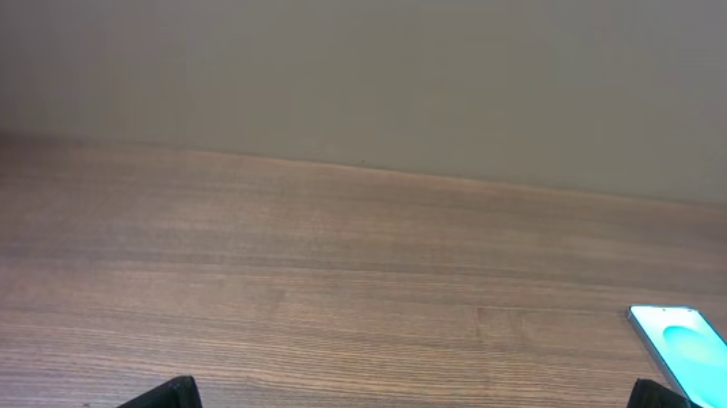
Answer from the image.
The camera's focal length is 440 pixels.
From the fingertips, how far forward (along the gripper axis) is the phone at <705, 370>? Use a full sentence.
The remaining forward travel before the fingers are even with the phone at <705, 370> is 18.9cm.
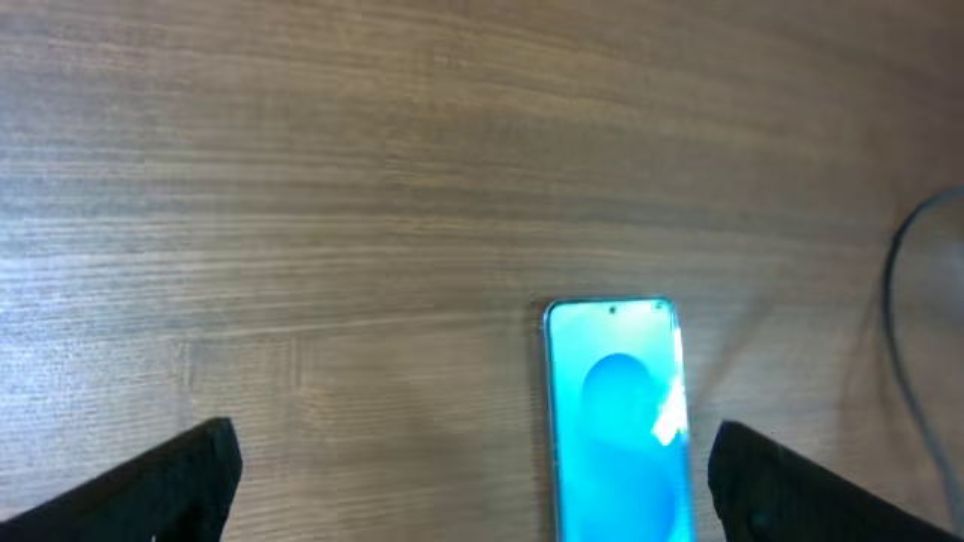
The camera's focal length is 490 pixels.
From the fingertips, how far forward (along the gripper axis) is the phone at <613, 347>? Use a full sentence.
The remaining forward travel before the fingers are even with the phone at <613, 347> is 11.9cm.
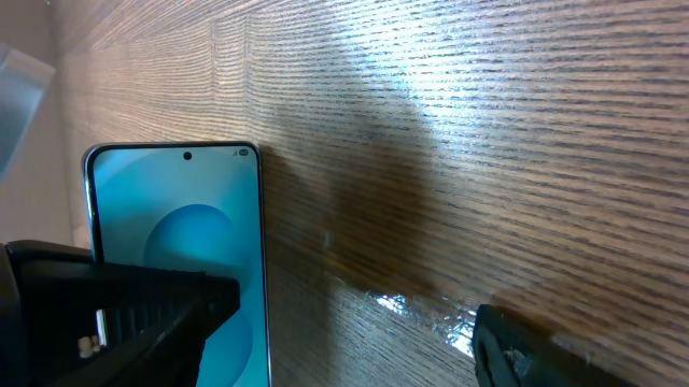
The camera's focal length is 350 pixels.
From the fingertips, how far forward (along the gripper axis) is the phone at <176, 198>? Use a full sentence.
The remaining forward travel before the fingers are even with the phone at <176, 198> is 4.8cm.
